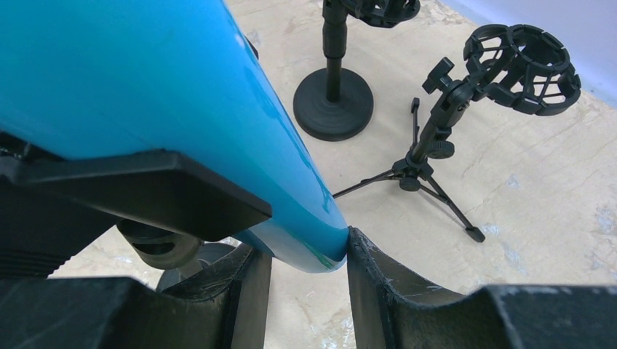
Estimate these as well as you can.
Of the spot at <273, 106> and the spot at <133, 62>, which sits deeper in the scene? the spot at <273, 106>
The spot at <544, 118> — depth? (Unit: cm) 41.9 cm
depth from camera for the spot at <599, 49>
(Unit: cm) 41.3 cm
